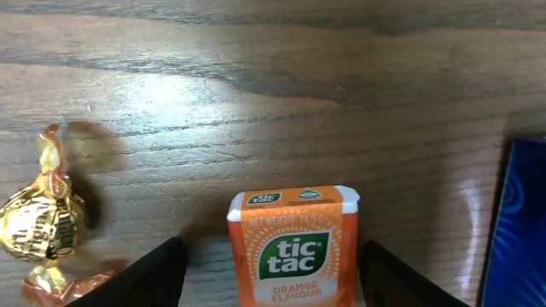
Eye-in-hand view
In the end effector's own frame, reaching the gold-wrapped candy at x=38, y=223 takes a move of 0.069 m left, 0.019 m up and 0.009 m back.
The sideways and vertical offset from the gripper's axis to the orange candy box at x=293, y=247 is 0.008 m right and 0.013 m up.
